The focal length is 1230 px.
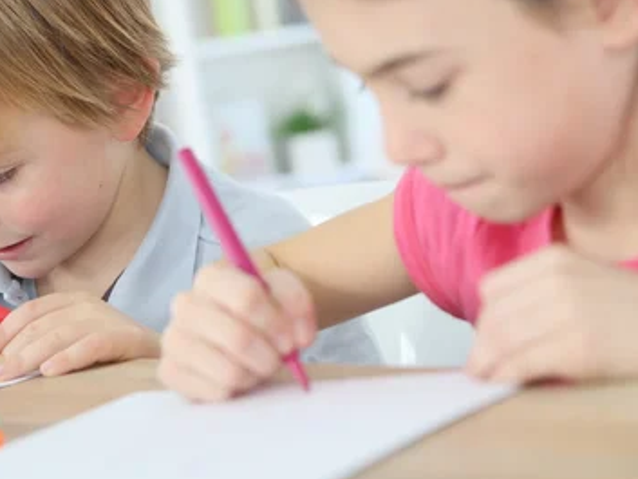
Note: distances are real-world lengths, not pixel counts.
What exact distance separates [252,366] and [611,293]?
0.20 m

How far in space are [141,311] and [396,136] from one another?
1.91 ft

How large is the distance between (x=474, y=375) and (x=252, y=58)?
3.09m

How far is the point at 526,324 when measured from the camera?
1.95 ft

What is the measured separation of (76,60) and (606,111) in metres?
0.59

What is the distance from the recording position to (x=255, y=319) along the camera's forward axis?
2.26 feet

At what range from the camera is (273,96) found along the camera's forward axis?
3.64 m

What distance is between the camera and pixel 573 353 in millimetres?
578

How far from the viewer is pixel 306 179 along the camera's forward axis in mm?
3596

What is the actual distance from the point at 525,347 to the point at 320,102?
3.08m

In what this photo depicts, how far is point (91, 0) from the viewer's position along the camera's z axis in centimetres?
115

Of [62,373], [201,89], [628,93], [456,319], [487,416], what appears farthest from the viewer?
[201,89]

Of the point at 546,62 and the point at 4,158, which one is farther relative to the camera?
the point at 4,158

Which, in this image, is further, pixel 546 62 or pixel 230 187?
pixel 230 187

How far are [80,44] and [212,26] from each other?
8.22 ft

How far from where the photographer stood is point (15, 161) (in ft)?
3.53

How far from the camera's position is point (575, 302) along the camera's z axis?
58 cm

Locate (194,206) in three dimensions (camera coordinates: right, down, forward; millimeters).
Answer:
(-126, -33, 1241)

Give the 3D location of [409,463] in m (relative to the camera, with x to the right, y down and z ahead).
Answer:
(0.04, 0.09, 0.51)

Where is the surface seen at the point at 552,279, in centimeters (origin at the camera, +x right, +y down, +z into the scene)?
(11, 2, 59)

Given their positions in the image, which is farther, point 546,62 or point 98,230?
point 98,230

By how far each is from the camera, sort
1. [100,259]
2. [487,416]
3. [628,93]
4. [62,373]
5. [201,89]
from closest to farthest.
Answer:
1. [487,416]
2. [628,93]
3. [62,373]
4. [100,259]
5. [201,89]

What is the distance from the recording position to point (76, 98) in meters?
1.12
